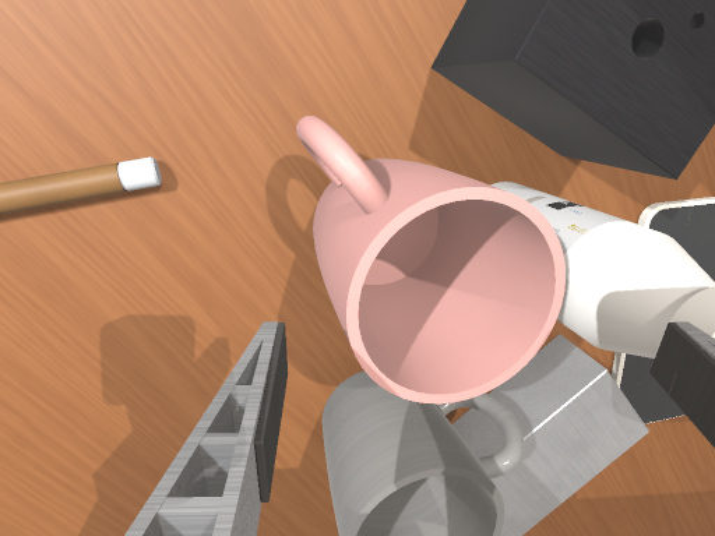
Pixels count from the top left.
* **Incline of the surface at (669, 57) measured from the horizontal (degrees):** 0°
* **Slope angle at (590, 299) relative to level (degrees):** 69°
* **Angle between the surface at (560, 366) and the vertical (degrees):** 0°
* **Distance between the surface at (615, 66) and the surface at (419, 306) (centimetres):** 12.6 centimetres
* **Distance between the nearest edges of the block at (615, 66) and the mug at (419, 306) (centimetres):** 3.9 centimetres
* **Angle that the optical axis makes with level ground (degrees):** 66°
